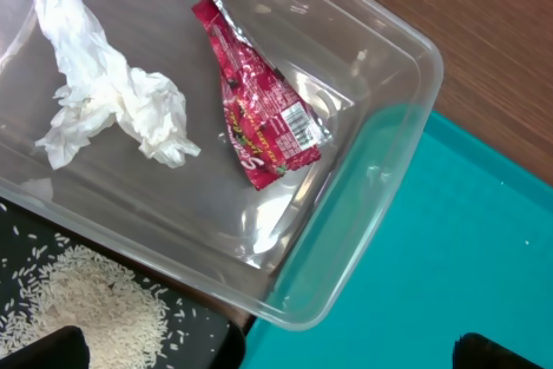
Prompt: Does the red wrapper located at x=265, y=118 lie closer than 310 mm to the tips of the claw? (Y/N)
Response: Y

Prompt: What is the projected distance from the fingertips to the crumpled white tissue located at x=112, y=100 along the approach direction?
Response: 181 mm

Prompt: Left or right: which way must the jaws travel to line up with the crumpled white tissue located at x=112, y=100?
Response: Left

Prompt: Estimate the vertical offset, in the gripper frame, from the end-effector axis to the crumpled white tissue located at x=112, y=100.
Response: Up: 30 mm

